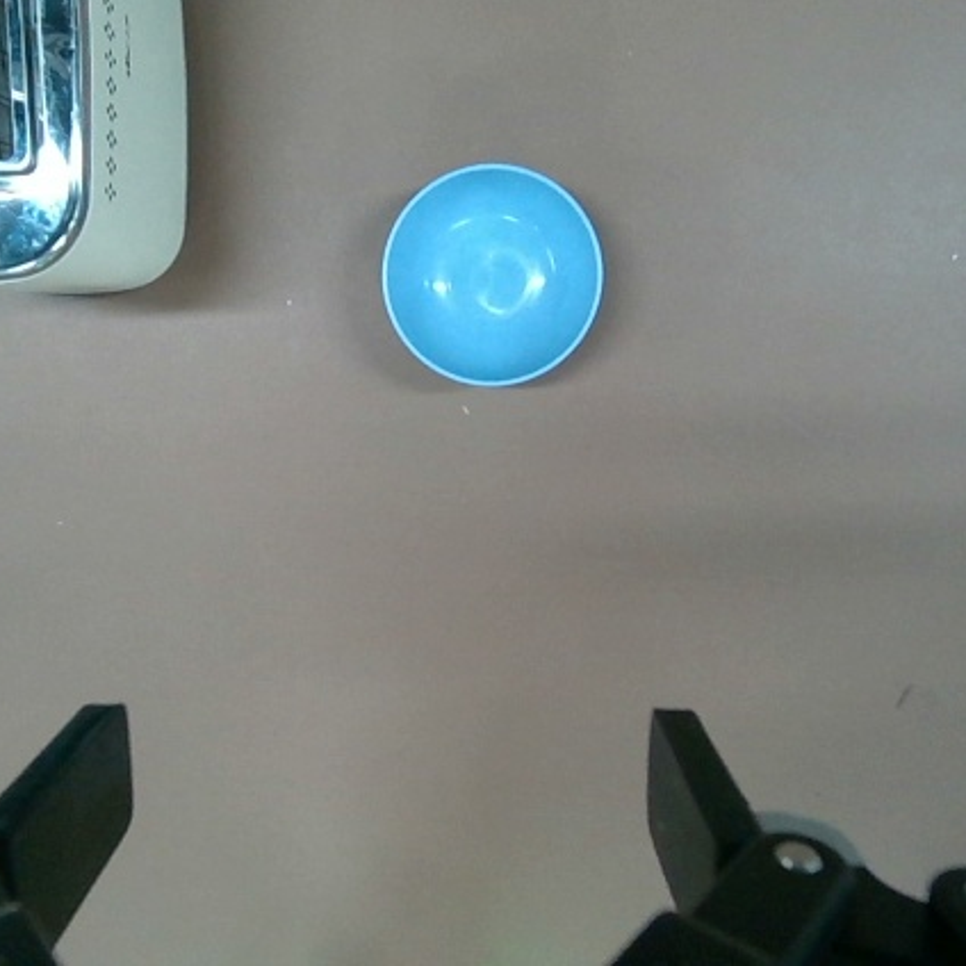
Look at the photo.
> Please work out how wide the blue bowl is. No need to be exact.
14 centimetres
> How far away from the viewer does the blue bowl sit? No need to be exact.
57 centimetres
